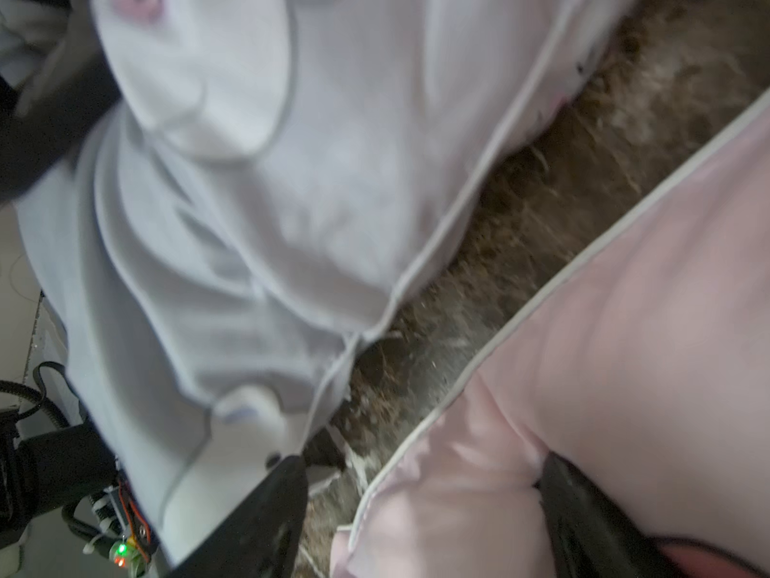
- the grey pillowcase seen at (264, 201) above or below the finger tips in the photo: Above
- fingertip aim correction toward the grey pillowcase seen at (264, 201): Left: 40 millimetres, up: 70 millimetres
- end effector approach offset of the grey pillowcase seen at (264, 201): 19 millimetres
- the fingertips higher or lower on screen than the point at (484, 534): Higher
